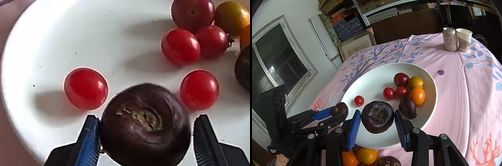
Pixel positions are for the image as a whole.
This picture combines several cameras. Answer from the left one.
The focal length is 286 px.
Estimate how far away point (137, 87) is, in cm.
13.0
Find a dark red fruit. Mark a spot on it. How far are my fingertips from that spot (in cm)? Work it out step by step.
Where the fingertips would meet: at (145, 128), depth ≈ 13.1 cm
Dark red fruit: at (192, 11), depth ≈ 25.3 cm
Ahead = object depth - fingertip depth = 25.3 - 13.1 = 12.2 cm
Right of the fingertips ≈ 4.2 cm
Down from the fingertips ≈ -7.3 cm
Straight-line distance = √(ahead² + right² + down²) = √(12.2² + 4.2² + (-7.3)²) = 14.8 cm
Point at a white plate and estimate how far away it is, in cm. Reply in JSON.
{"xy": [40, 32], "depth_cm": 22.8}
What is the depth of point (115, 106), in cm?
12.3
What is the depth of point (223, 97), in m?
0.227
